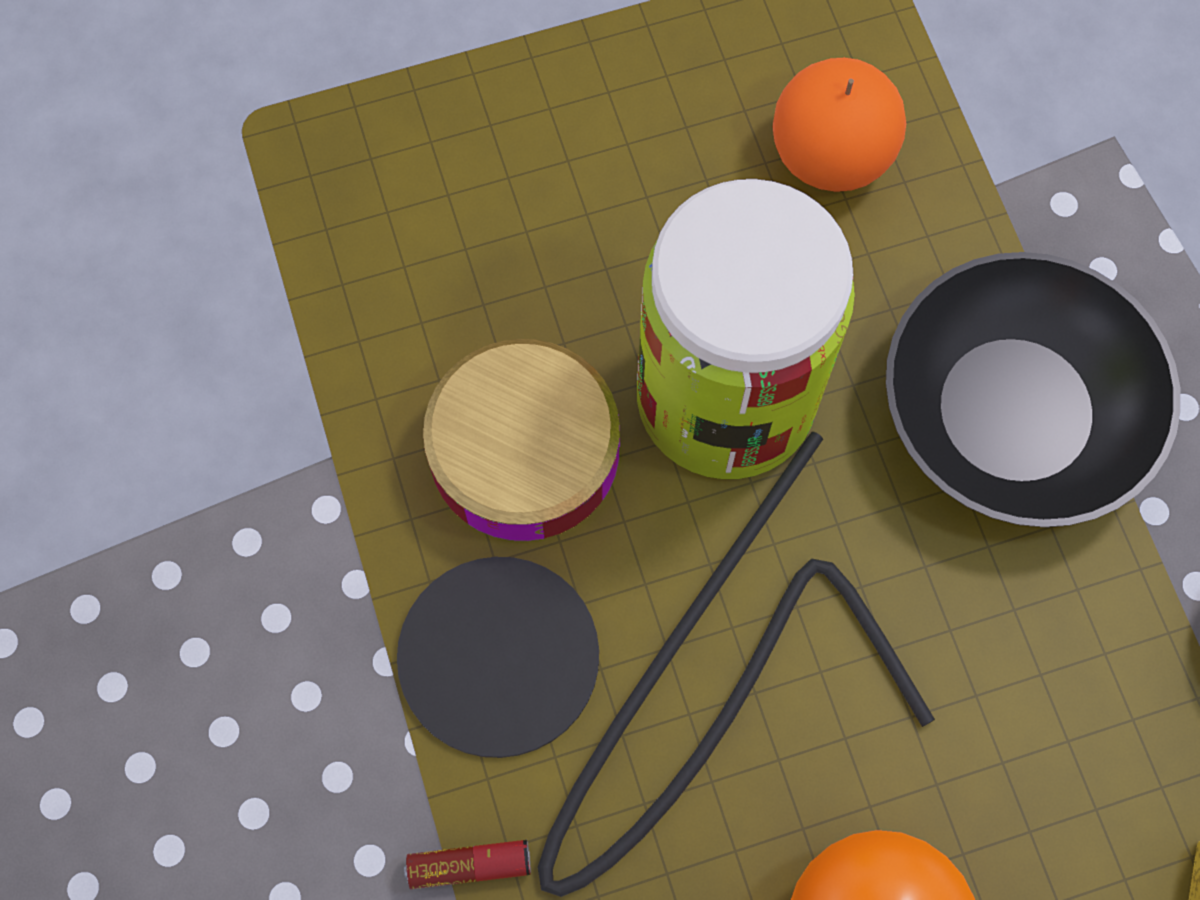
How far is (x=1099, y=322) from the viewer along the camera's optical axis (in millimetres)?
732

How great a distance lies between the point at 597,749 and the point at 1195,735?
0.835 feet

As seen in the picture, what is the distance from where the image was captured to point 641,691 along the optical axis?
0.691 metres

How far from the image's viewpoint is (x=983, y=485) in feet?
2.351

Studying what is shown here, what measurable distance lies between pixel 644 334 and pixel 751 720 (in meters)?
0.174

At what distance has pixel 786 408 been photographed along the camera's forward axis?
2.120 ft

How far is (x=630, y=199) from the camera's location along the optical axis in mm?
773

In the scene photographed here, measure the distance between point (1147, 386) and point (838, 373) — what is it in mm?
136

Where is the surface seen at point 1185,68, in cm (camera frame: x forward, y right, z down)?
(156.3, 56.3, -36.7)

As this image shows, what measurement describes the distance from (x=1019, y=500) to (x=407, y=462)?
27.1 cm

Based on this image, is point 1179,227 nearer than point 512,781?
No

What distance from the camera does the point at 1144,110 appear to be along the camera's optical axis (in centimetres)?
154.8

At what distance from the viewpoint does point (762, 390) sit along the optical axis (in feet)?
2.026

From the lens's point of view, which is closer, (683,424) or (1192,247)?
(683,424)

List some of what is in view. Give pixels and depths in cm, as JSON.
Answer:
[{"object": "jar", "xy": [741, 326], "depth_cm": 60.0}, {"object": "coaster", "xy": [498, 657], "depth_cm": 69.8}]

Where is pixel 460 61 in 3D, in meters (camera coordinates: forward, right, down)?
(0.797, -0.068, -0.191)

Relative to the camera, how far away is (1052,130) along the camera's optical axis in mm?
1541

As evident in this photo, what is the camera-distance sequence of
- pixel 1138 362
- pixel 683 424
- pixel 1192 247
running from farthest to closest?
pixel 1192 247, pixel 1138 362, pixel 683 424
